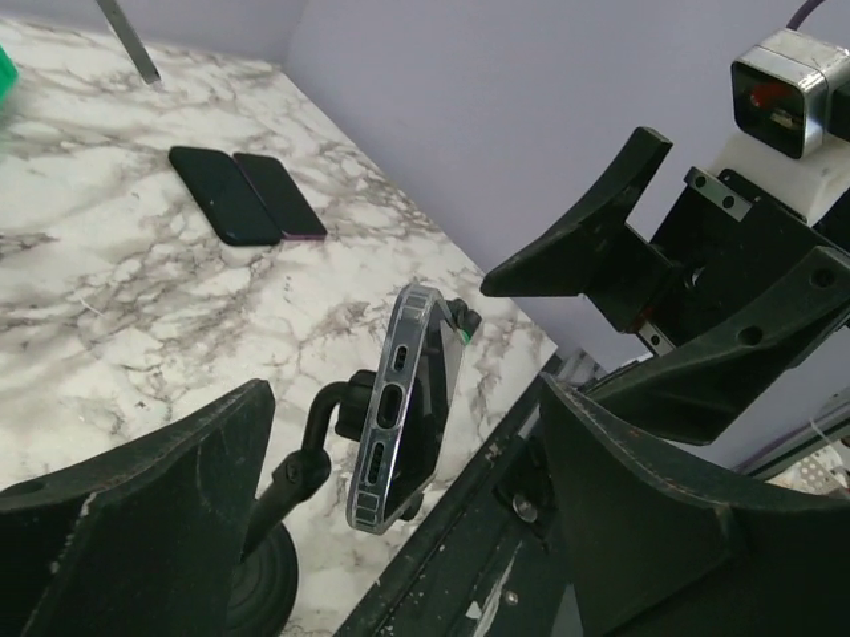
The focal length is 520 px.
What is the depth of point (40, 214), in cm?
43.1
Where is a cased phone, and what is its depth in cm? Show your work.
Location: (423, 344)
Endpoints: (379, 534), (438, 291)
Size in pixels = sqrt((438 - 379)^2 + (534 - 291)^2) = 250 px
Actual size: about 7.4 cm
Distance from the camera = focal length * actual size / size in pixels = 520 * 7.4 / 250 = 15.4 cm
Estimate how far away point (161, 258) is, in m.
0.477
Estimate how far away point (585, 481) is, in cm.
10.5
